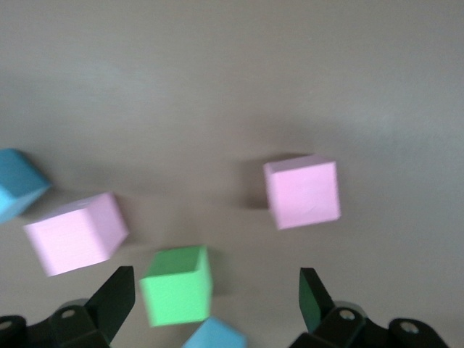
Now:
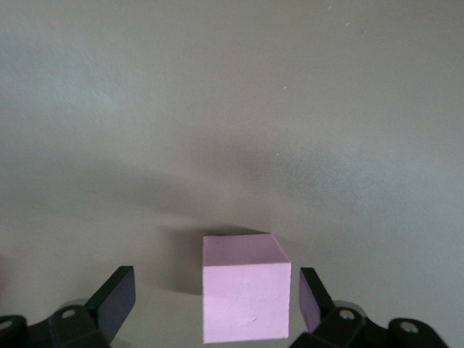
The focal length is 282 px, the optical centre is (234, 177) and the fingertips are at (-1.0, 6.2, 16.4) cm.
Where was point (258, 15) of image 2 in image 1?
out of view
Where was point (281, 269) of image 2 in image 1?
[328, 168]
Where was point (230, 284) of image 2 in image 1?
[294, 183]
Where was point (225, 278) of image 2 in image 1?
[289, 179]
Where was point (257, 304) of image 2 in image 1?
[314, 196]
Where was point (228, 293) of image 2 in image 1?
[293, 190]
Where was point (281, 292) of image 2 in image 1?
[329, 185]
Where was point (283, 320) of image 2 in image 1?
[334, 205]
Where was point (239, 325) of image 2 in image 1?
[304, 212]
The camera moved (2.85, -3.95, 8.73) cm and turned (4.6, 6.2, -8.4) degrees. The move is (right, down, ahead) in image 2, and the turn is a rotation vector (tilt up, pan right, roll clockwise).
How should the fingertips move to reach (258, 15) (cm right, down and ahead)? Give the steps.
Same point in image 1: out of view, so can't triangulate
Depth by eye ~ 22.3 cm
Right of the camera = (x - centre x) * depth / focal length = (258 - 234) * 22.3 / 282 = 1.9 cm
Down from the camera = (y - centre y) * depth / focal length = (15 - 177) * 22.3 / 282 = -12.8 cm
From the fingertips = (right, down, depth) - fingertips = (1.9, -12.8, 22.3) - (-1.0, 6.2, 16.4) = (2.9, -19.0, 5.9) cm
Is that point where the fingertips would close? no
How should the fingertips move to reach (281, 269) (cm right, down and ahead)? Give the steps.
Same point in image 1: (328, 168)
Lens distortion: small
Without the rotation = (328, 168) rotated by (-4.6, -6.2, 8.4) degrees = (294, 202)
Parallax in y = 202 - 269 = -67 px
Pixels from centre = 202 - 177 = 25 px
Depth = (focal length * move down - pixels from centre * move ahead) / parallax = (282 * (-3.95) - 25 * 8.73) / (-67) = (-1113.9 - 218.25) / (-67) = -1332.15 / (-67) = 19.9 cm
Right of the camera = (x - centre x) * depth / focal length = (281 - 234) * 19.9 / 282 = 3.3 cm
Down from the camera = (y - centre y) * depth / focal length = (269 - 177) * 19.9 / 282 = 6.5 cm
From the fingertips = (right, down, depth) - fingertips = (3.3, 6.5, 19.9) - (-1.0, 6.2, 16.4) = (4.3, 0.3, 3.5) cm
Is that point where the fingertips would close? no
